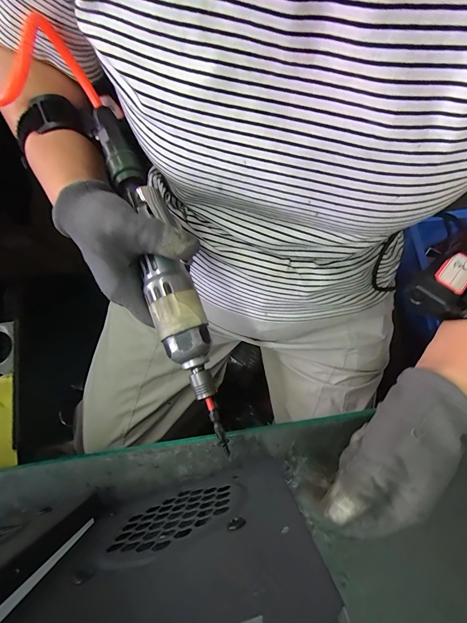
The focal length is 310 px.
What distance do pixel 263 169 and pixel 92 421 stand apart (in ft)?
1.379

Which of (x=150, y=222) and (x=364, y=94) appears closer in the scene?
(x=364, y=94)

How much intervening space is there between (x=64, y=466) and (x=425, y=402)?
0.989ft

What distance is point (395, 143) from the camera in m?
0.181

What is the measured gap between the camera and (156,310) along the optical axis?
0.242 metres

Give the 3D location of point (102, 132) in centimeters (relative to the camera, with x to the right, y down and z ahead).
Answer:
(-11.5, -15.7, 27.2)

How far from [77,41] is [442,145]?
29.2 cm

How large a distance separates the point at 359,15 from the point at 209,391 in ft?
0.783

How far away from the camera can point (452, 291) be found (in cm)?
23.8

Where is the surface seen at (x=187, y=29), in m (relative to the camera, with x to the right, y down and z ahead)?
(-0.026, -0.161, 0.176)

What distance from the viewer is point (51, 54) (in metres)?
0.269

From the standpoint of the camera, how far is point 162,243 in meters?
0.222

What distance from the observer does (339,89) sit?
0.173m

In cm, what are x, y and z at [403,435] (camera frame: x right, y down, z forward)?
(10.7, 7.8, 19.5)

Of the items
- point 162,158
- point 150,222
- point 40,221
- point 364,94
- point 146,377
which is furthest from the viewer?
point 40,221

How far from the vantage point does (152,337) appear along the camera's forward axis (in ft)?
1.450

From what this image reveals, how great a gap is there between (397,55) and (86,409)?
0.507 m

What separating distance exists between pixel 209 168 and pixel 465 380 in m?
0.230

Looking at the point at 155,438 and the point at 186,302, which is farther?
the point at 155,438

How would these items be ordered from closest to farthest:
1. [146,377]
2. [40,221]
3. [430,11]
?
1. [430,11]
2. [146,377]
3. [40,221]

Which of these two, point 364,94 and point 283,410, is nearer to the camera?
point 364,94

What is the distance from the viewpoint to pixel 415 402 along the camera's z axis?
205 millimetres

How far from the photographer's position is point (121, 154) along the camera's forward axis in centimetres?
26.7
